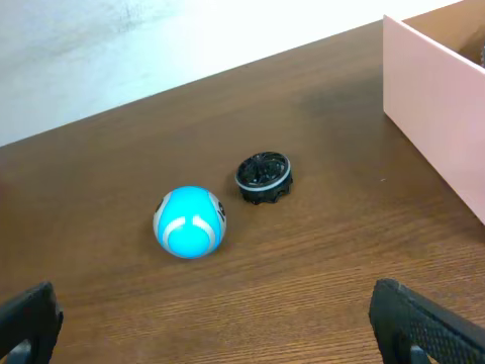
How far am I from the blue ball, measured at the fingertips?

15.7 cm

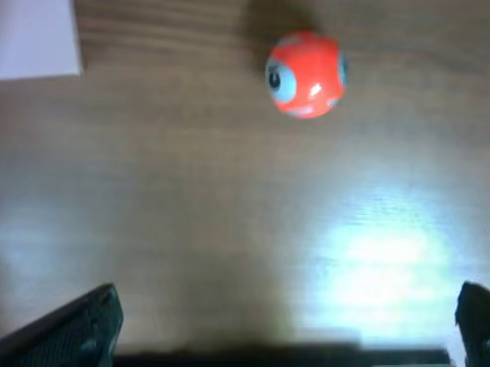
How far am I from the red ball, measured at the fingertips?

17.7 cm

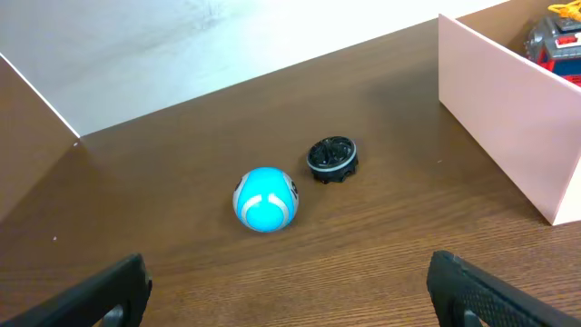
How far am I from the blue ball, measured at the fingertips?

15.6 cm

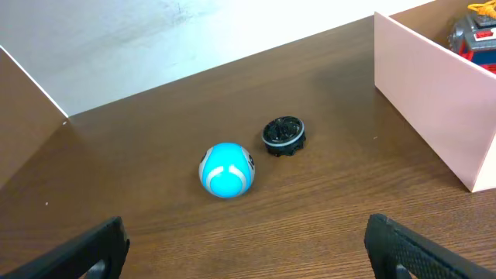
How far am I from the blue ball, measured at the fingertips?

15.6 cm

